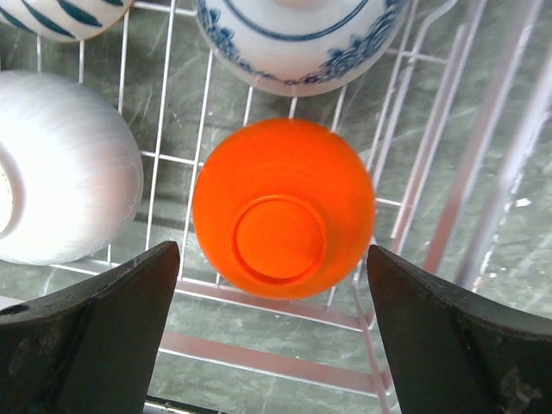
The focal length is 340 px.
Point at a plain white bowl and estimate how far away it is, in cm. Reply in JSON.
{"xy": [72, 172], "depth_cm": 17.2}
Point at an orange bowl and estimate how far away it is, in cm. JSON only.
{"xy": [285, 211], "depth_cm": 15.9}
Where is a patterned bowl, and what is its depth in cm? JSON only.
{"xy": [291, 47], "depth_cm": 15.1}
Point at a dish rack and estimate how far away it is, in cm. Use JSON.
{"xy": [374, 384], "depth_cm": 17.5}
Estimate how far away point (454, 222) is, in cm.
14.6
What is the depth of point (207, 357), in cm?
17.3
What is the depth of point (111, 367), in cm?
9.3
